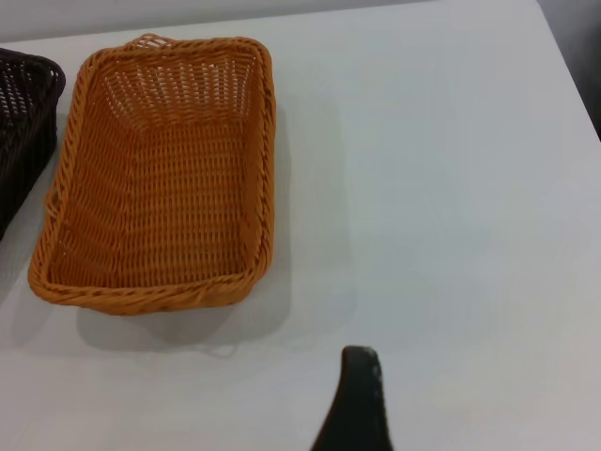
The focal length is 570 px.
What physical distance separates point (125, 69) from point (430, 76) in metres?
0.348

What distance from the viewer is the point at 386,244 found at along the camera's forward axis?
55.3cm

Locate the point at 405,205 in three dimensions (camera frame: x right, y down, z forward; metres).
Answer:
(0.111, -0.026, 0.577)

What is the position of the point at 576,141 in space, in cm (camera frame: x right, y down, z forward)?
(29.4, -9.3, 60.4)

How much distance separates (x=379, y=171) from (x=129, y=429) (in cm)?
34.5

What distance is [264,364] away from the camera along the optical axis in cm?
49.7

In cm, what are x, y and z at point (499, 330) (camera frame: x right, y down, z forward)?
(17.6, 8.6, 49.6)

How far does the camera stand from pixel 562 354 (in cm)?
47.9

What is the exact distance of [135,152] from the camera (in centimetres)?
64.5

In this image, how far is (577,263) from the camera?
0.525m

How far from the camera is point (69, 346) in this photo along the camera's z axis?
0.523 metres

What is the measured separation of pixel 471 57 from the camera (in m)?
0.688

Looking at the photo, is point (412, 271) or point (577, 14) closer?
point (412, 271)

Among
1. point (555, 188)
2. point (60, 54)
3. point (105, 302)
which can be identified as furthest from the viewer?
point (60, 54)

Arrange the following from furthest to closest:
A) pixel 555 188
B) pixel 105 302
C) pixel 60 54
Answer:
pixel 60 54 > pixel 555 188 > pixel 105 302

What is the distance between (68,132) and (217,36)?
0.902 feet

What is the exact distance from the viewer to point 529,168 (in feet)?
1.935

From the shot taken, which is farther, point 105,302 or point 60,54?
point 60,54

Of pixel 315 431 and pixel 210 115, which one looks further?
pixel 210 115

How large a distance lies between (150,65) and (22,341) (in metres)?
0.312

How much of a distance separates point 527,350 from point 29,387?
0.429 m

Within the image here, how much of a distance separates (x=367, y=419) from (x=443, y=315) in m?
0.433

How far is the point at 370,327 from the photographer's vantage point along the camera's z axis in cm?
50.7
